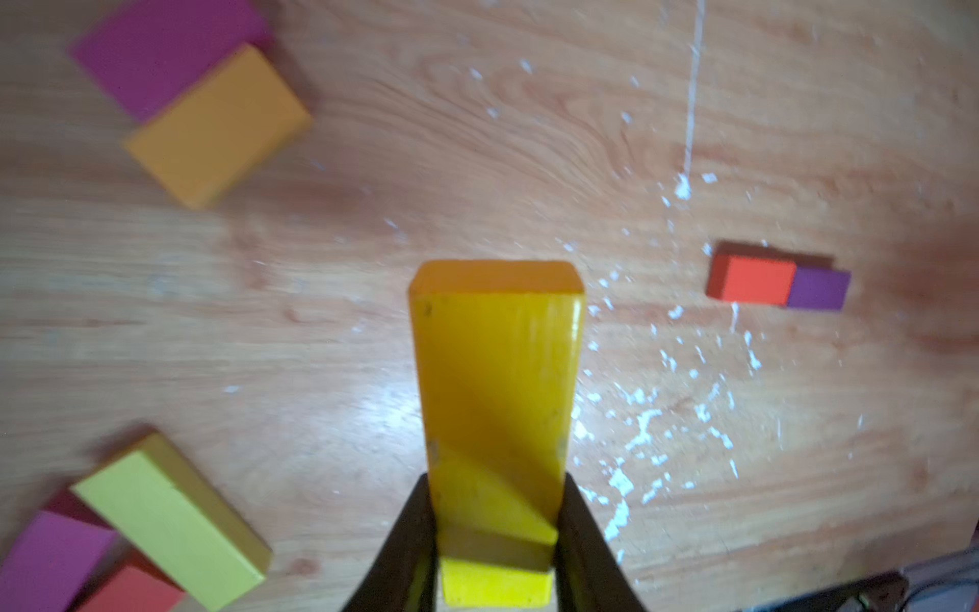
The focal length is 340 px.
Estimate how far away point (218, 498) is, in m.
0.18
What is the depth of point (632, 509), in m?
0.26
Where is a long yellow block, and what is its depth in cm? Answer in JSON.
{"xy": [497, 370], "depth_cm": 6.3}
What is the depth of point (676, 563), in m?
0.29
